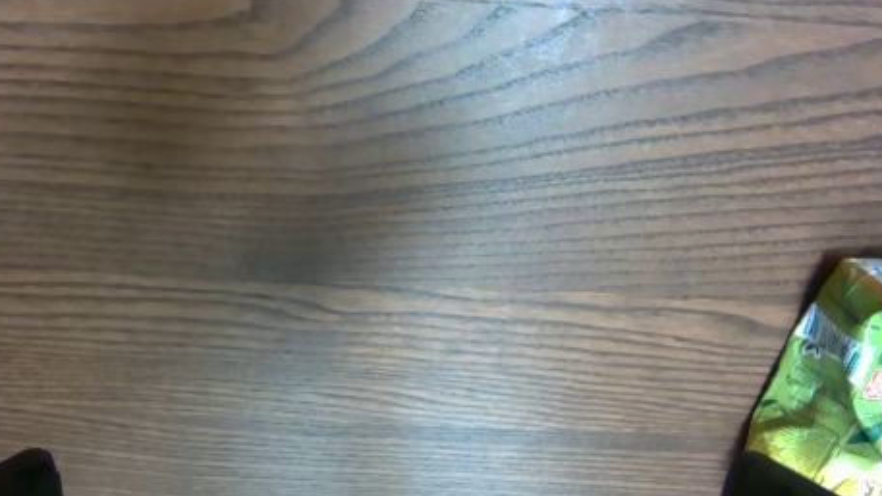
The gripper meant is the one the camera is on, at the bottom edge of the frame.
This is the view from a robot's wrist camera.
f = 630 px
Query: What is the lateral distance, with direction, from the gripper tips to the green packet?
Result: Right by 8.3 in.
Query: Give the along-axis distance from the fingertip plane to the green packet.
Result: Approximately 5.6 in.
